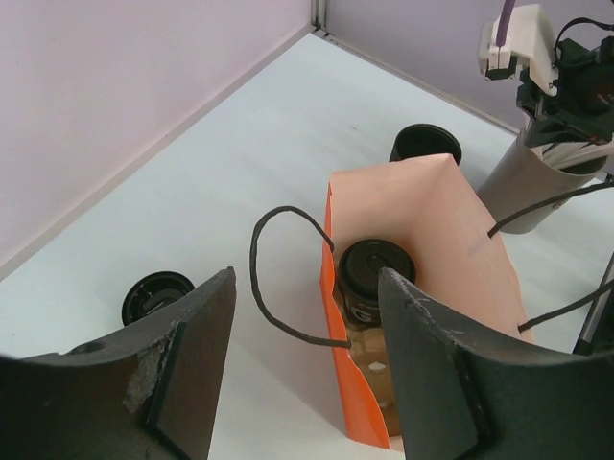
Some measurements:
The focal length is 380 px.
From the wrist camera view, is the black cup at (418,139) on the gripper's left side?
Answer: Nope.
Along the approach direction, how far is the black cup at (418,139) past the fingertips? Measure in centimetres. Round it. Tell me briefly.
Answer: Something like 36 cm.
